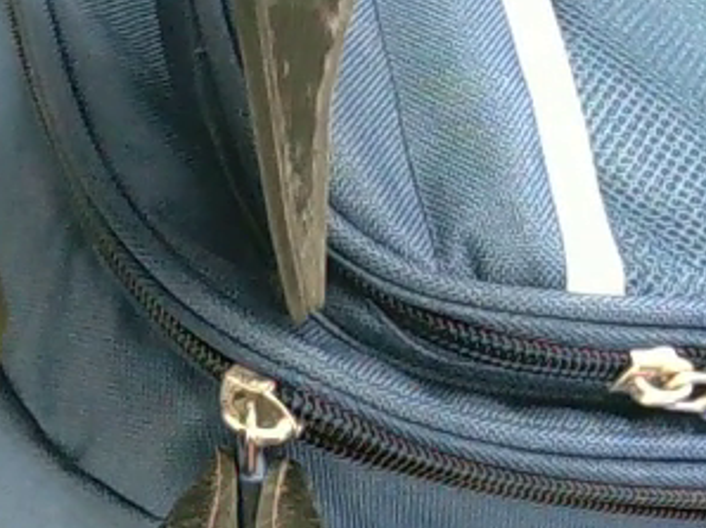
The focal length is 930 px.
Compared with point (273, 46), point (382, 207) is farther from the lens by 40 millimeters.
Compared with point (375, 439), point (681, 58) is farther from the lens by 36 millimeters.
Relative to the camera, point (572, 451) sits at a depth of 148 millimeters.
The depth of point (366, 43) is 155 millimeters.
